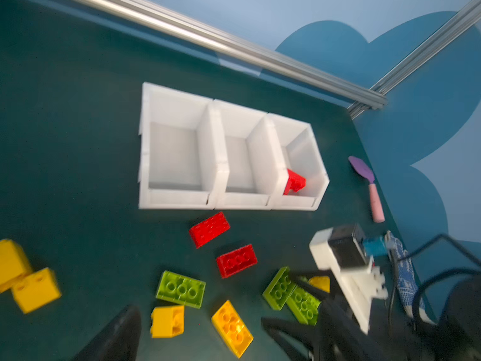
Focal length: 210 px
**How much length does the green brick at (181, 290) have?
1. 0.14 m
2. 0.07 m
3. 0.29 m**
2. 0.07 m

**Estimate the distance from the camera to the small yellow lego at (168, 316).
1. 0.28 m
2. 0.60 m
3. 2.76 m
4. 1.28 m**
1. 0.28 m

**Estimate depth: the yellow cube at (35, 290).
1. 0.23 m
2. 0.34 m**
1. 0.23 m

**Teleop here, how wide is the small yellow lego at (168, 316) so I can set the jaws?
1. 0.04 m
2. 0.06 m**
1. 0.04 m

**I'd like to know the distance between the small yellow lego at (168, 316) and the yellow cube at (35, 290).
1. 0.57 m
2. 0.29 m
3. 0.15 m**
3. 0.15 m

